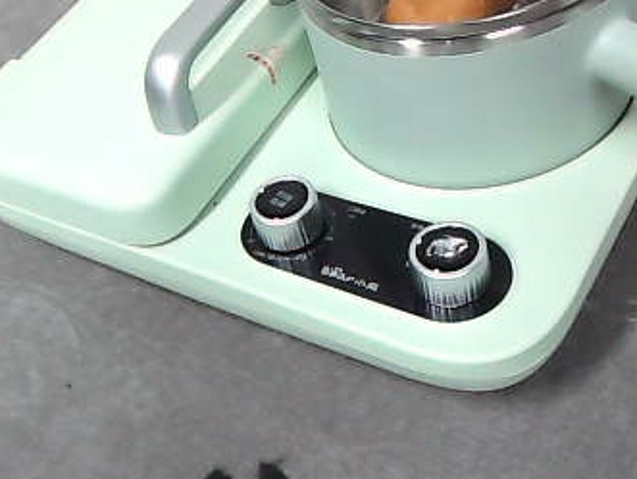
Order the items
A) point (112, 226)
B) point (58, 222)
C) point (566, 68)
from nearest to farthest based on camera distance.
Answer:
point (566, 68), point (112, 226), point (58, 222)

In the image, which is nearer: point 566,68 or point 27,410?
point 566,68

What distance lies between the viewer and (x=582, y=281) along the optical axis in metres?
0.379

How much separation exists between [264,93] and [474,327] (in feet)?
0.587

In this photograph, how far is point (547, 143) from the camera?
407mm

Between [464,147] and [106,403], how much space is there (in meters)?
0.223

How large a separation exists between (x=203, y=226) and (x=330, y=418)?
11.6 cm

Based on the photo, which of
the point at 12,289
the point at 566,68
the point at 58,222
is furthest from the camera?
the point at 12,289

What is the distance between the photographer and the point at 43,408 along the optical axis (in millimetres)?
452

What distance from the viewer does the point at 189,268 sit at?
427 mm

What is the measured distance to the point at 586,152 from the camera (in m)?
0.423

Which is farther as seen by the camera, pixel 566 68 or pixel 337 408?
pixel 337 408

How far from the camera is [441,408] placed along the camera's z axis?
40.9 cm

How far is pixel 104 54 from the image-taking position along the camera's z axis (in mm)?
501

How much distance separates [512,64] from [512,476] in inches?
6.90

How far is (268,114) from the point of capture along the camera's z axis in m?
0.474

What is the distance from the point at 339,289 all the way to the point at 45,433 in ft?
0.583

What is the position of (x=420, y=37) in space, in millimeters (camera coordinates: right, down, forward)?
(41, -82, 366)

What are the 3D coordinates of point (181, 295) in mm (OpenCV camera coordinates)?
(-77, 32, 487)

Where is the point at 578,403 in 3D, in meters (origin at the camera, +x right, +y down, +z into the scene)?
(0.116, 0.074, 0.399)

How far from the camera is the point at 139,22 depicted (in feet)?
1.692

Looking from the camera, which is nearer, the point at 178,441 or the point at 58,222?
the point at 178,441

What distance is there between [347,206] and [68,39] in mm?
218
